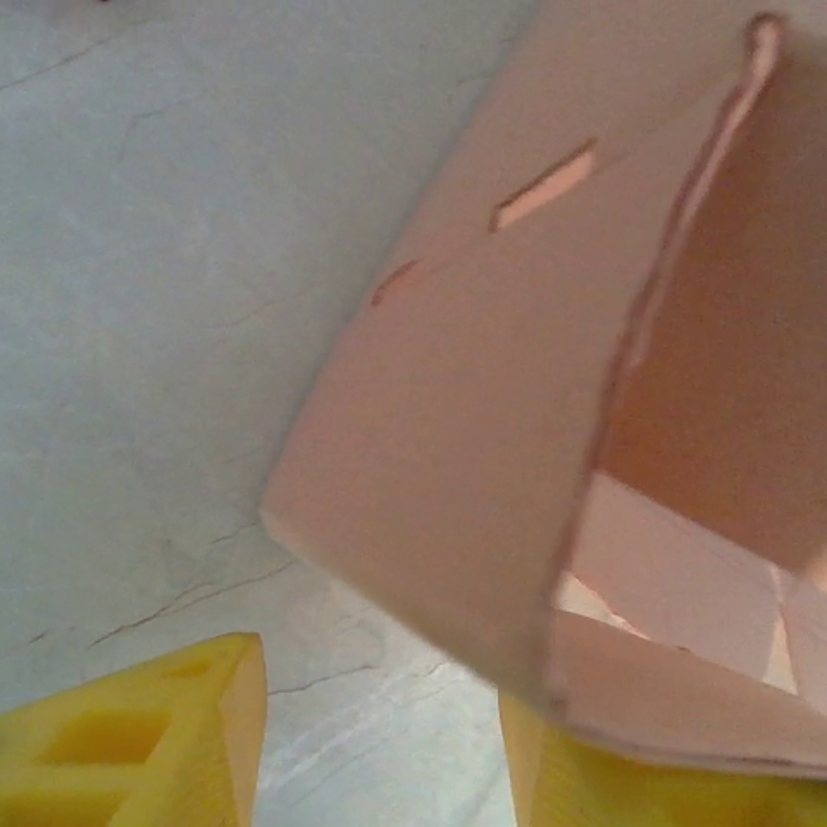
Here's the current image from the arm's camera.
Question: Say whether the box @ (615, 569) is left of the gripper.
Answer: no

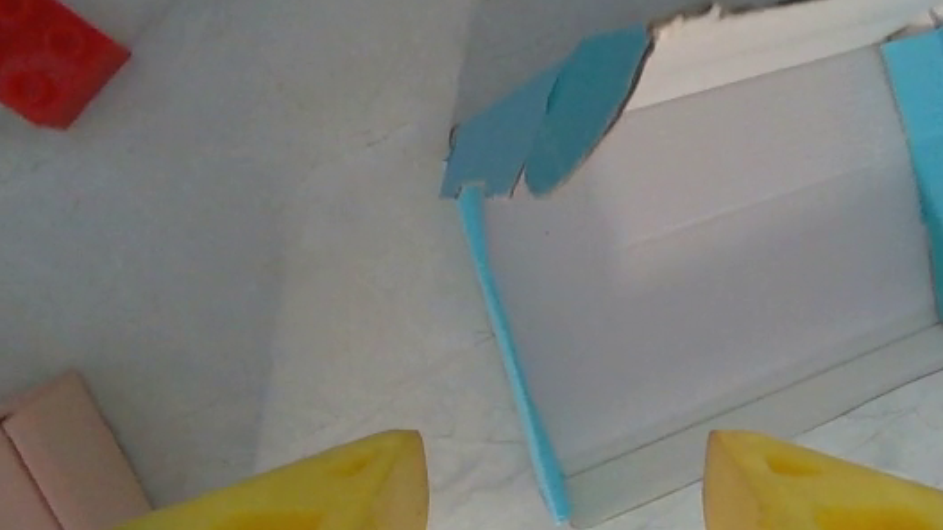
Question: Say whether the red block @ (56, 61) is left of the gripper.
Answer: yes

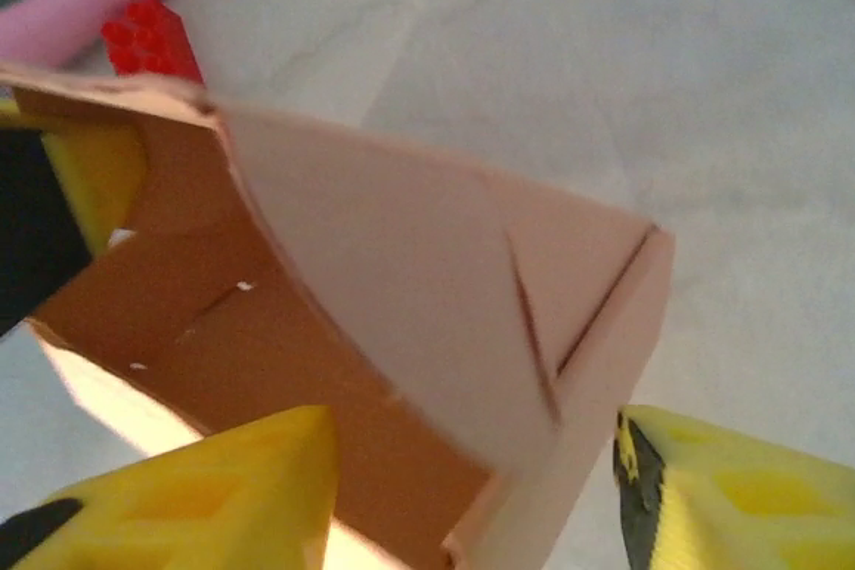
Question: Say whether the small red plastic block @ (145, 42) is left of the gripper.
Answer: yes

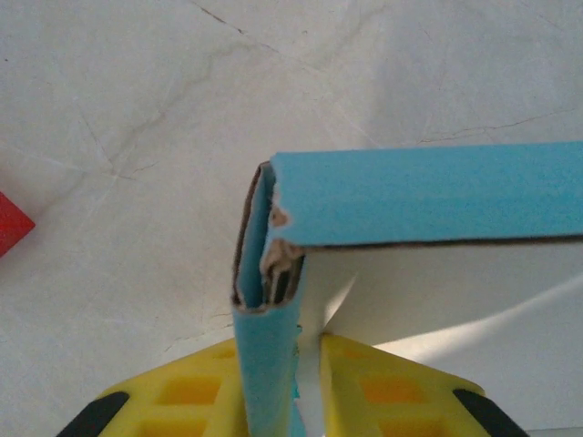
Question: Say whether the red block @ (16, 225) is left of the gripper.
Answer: yes

